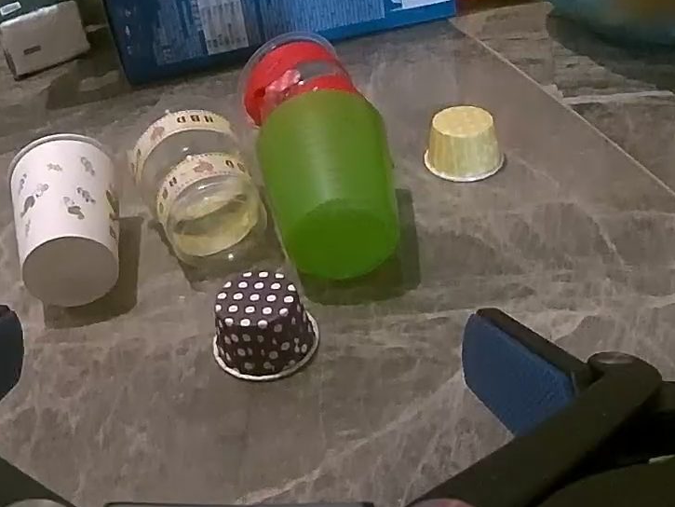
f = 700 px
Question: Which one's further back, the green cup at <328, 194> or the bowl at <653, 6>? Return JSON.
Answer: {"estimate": "bowl"}

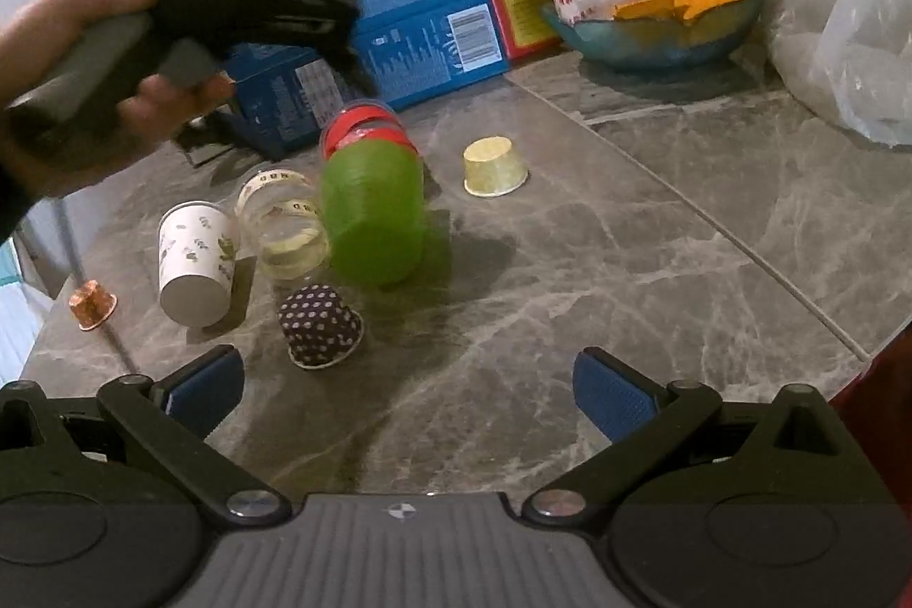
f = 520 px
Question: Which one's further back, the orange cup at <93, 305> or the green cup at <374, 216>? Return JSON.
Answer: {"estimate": "orange cup"}

